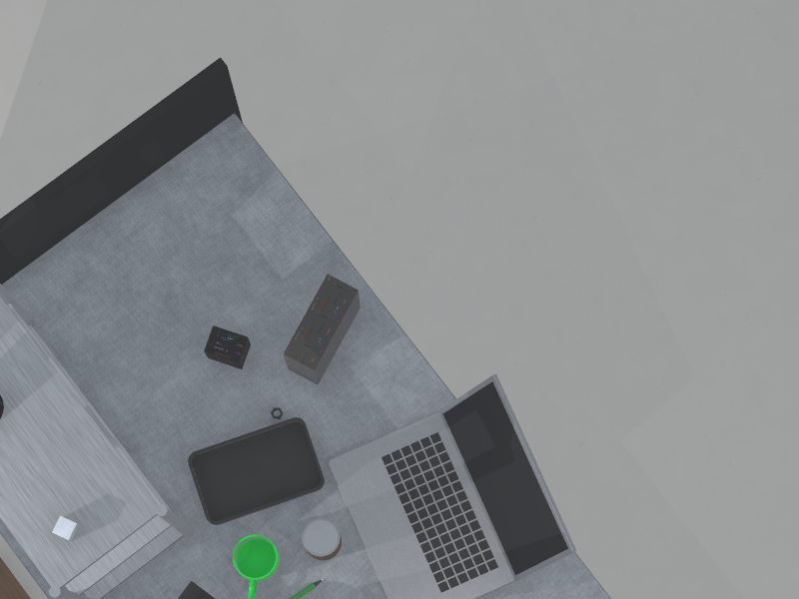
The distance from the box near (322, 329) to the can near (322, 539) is 1.2 ft.
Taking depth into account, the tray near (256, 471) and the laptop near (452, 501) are 1.2 ft apart.
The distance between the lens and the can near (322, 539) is 13.6 ft.
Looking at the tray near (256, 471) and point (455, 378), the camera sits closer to the tray near (256, 471).
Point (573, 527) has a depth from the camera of 16.0 ft.
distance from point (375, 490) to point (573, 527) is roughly 2.4 ft
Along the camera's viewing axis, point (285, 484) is 14.0 ft out.
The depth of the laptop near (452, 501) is 14.0 ft.
